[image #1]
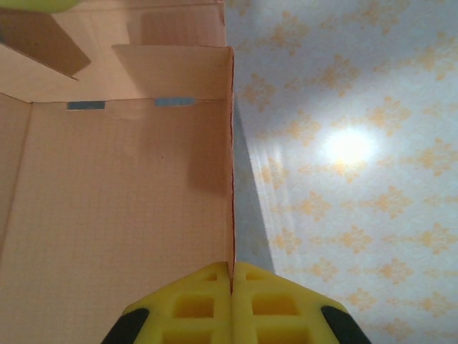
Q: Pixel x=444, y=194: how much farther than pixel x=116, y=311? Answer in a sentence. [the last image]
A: The distance from the camera to pixel x=444, y=194 exceeds that to pixel x=116, y=311 by 0.333 m.
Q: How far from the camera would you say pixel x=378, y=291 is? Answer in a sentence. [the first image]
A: The scene depth at pixel x=378, y=291 is 0.527 m.
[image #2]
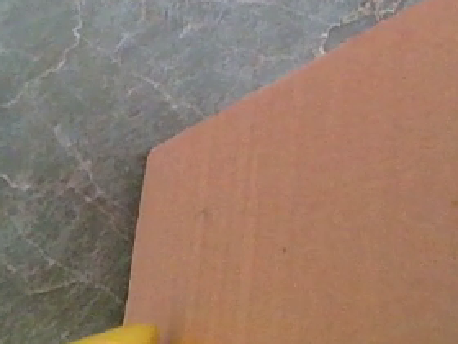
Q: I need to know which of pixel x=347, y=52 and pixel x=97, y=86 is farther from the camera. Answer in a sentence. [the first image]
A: Measured from the camera, the farther of pixel x=347, y=52 and pixel x=97, y=86 is pixel x=347, y=52.
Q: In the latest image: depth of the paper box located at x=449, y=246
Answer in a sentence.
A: The distance between the lens and the paper box located at x=449, y=246 is 0.050 m.
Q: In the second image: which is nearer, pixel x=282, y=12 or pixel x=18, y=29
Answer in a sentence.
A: Of pixel x=282, y=12 and pixel x=18, y=29, the camera is closer to pixel x=18, y=29.
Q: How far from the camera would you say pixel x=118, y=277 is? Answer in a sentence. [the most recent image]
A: Along the camera's viewing axis, pixel x=118, y=277 is 0.123 m out.
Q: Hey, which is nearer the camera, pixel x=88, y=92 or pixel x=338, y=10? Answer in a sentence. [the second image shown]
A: Of pixel x=88, y=92 and pixel x=338, y=10, the camera is closer to pixel x=88, y=92.
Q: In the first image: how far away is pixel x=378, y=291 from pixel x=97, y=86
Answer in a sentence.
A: The Euclidean distance from pixel x=97, y=86 to pixel x=378, y=291 measures 0.591 m.
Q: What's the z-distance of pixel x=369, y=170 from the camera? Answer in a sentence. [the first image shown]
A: The camera is separated from pixel x=369, y=170 by 0.445 m.
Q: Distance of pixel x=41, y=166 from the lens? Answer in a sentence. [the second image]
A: The scene depth at pixel x=41, y=166 is 0.116 m.
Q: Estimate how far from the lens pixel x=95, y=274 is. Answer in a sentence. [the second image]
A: The camera sees pixel x=95, y=274 at a depth of 0.121 m.
